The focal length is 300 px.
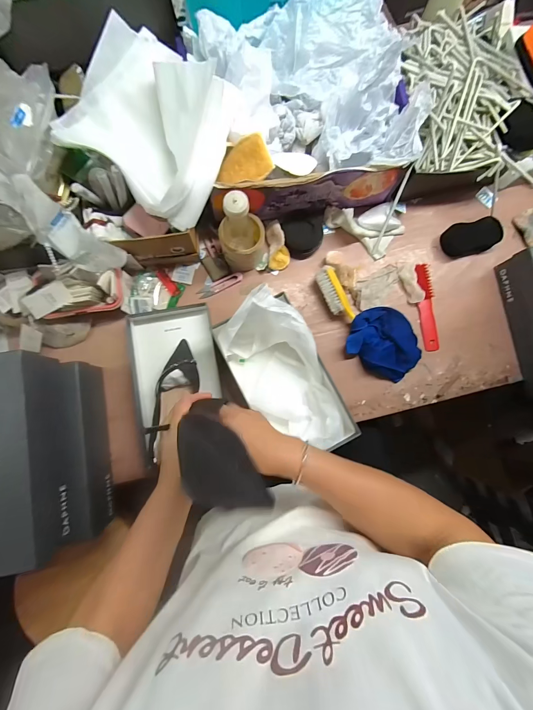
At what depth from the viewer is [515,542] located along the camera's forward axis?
1040 mm

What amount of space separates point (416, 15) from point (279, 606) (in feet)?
3.575

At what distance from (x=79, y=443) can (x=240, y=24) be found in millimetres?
763

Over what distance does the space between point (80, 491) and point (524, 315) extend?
0.889 metres

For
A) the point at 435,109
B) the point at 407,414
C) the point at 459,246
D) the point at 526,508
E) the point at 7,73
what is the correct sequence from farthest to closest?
the point at 407,414
the point at 526,508
the point at 459,246
the point at 435,109
the point at 7,73

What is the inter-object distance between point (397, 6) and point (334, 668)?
3.736ft

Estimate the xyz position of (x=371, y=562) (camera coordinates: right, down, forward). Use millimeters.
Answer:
(92, 182, 265)

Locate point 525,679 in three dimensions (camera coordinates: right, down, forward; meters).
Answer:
(0.146, 0.183, 0.170)

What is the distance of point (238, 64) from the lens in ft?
1.589

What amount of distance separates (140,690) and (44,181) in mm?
657

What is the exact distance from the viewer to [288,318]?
53.3 centimetres

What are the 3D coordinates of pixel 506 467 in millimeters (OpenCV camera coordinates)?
(797, 375, 1005)

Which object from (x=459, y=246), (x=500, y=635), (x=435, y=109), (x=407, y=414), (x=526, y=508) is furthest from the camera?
(x=407, y=414)

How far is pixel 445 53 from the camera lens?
0.581m

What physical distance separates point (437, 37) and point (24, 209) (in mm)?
836

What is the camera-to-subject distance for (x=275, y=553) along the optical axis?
0.306 m

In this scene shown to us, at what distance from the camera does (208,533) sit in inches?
17.15

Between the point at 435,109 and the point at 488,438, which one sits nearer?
the point at 435,109

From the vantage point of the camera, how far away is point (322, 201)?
623mm

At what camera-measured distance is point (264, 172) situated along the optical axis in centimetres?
52.8

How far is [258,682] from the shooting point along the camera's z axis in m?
0.191

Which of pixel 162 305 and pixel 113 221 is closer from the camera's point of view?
pixel 113 221

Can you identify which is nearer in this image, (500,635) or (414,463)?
(500,635)
